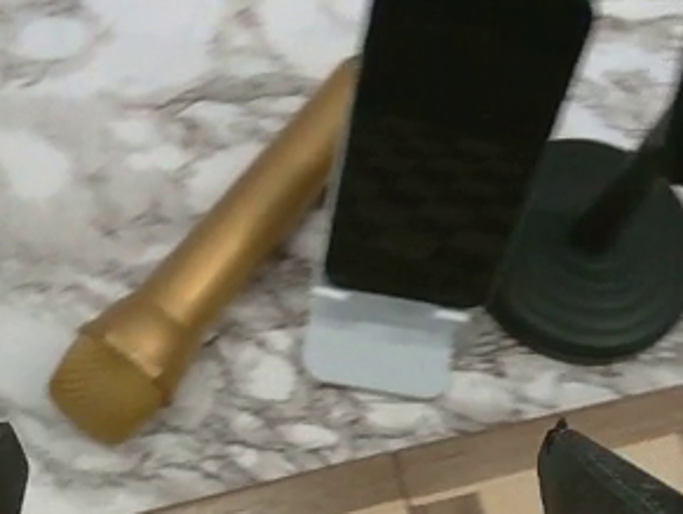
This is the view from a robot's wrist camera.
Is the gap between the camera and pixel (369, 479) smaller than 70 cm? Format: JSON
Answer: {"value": true}
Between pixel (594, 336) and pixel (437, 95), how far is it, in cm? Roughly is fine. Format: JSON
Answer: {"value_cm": 16}
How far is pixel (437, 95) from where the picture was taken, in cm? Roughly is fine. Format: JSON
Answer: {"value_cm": 31}
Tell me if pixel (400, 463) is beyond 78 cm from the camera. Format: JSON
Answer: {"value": false}
